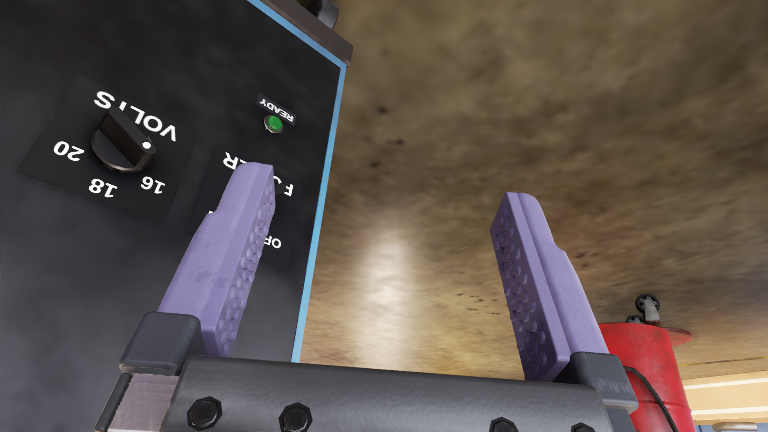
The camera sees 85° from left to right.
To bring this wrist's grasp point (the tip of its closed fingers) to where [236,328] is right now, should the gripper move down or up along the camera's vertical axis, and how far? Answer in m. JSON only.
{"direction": "down", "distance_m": 0.032}

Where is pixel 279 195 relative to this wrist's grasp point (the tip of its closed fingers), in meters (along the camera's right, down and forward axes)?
(-0.095, -0.013, 0.249)

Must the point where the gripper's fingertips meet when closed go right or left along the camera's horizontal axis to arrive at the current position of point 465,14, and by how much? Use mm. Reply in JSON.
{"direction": "right", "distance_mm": 131}

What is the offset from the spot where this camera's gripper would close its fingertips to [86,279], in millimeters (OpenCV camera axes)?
(-201, 48, 153)

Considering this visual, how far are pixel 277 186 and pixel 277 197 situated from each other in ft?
0.038

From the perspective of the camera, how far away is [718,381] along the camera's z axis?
2671 millimetres

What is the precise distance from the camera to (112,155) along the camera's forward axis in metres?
0.312

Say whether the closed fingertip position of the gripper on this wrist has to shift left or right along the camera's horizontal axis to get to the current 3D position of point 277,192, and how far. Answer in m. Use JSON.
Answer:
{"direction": "left", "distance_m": 0.096}

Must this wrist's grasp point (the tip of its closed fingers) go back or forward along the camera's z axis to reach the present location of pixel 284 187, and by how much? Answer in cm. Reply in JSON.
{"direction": "forward", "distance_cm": 25.0}

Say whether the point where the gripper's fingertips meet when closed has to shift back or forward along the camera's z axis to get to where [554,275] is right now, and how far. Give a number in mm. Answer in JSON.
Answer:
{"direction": "back", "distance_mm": 28}

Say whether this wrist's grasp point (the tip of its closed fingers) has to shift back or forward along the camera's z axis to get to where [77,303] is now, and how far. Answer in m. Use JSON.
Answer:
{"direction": "forward", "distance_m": 0.145}

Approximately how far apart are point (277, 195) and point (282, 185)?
0.44 inches

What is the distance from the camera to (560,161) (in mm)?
982

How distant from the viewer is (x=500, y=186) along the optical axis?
108.2cm

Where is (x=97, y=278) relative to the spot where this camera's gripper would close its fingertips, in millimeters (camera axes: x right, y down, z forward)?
(-197, 48, 157)

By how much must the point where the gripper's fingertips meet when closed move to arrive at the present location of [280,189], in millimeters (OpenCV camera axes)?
(-94, -18, 246)

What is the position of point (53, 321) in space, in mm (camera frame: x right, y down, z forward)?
(-207, 66, 263)

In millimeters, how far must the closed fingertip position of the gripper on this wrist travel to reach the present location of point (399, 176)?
947

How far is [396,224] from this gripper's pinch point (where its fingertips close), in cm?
115.4
